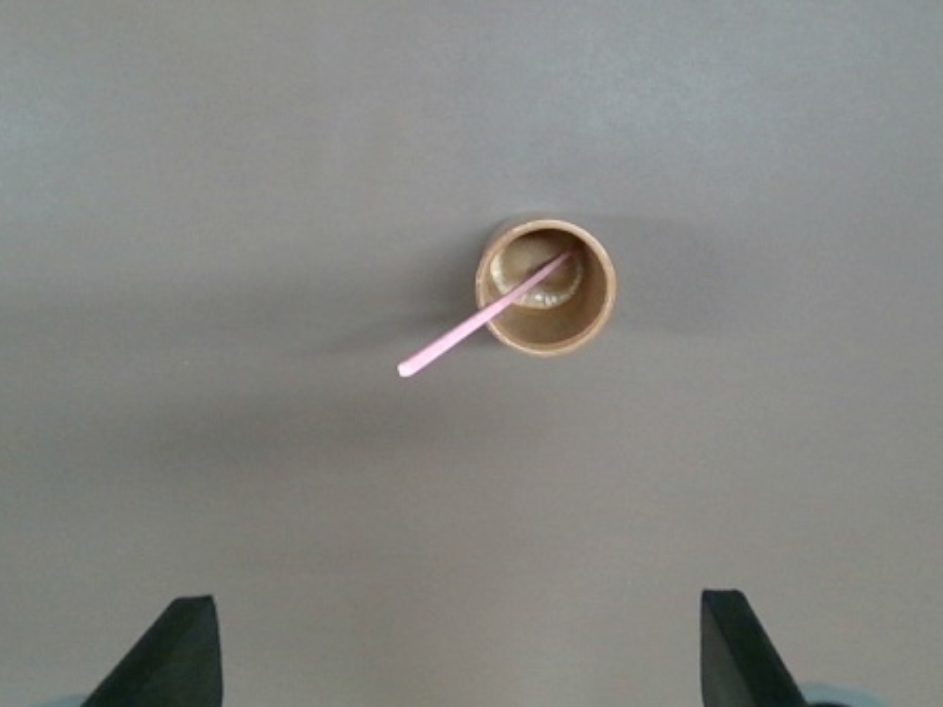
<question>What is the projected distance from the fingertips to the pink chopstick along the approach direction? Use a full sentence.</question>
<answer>To be level with the pink chopstick, the gripper must still advance 12.6 inches.</answer>
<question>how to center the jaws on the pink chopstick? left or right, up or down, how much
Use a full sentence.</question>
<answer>In the plane normal to the approach direction, the tool must move to align with the pink chopstick by 0.2 inches right and 1.0 inches up.</answer>
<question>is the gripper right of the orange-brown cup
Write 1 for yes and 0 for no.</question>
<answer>0</answer>
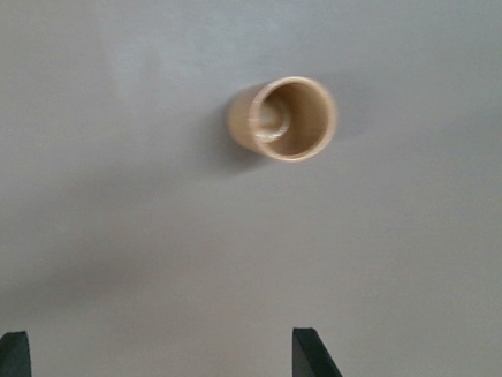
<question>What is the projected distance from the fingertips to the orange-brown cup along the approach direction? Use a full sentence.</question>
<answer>To be level with the orange-brown cup, the gripper must still advance 14.3 inches.</answer>
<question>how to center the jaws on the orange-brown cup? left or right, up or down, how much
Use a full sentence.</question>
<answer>In the plane normal to the approach direction, the tool must move to align with the orange-brown cup by 4.7 inches right and 3.2 inches up.</answer>
